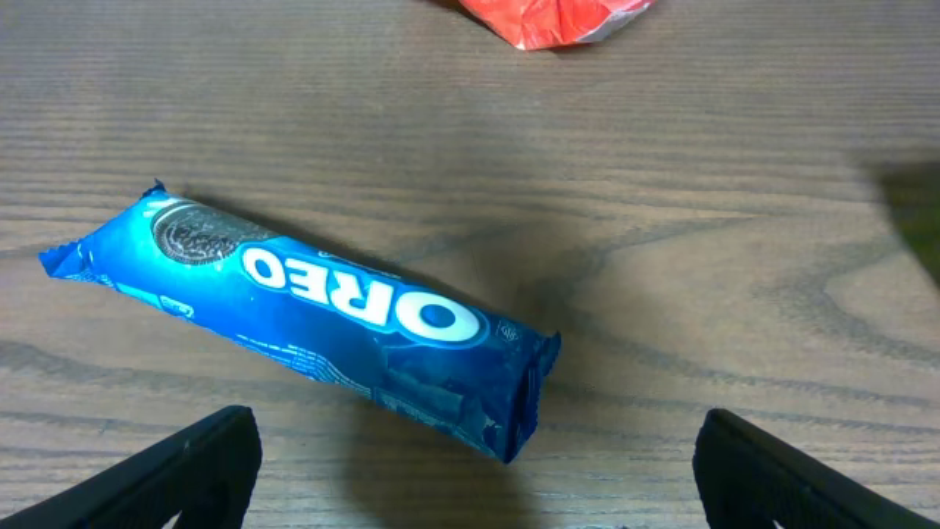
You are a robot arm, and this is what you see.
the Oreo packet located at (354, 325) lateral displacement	1.5 in to the left.
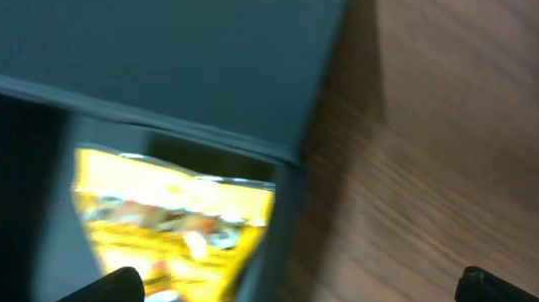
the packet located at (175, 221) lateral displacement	2.7 in to the left.
